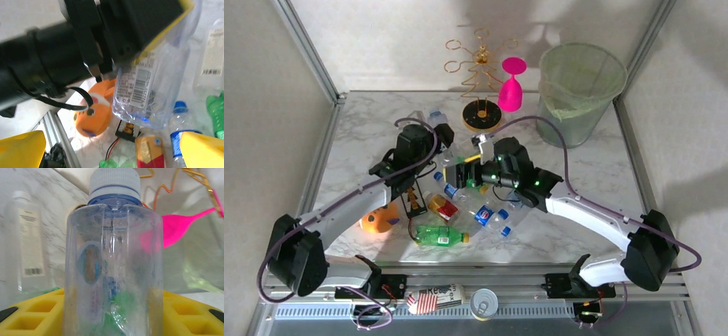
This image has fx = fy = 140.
The distance between the lens and the orange toy at pixel (93,111) is 356 millimetres.
Between pixel (205,62) and pixel (62,97), the greater distance from the camera belongs to pixel (205,62).
Between pixel (100,147) and pixel (17,121), the more distant from the lens is pixel (17,121).
The distance from the camera to pixel (221,98) is 239 millimetres.
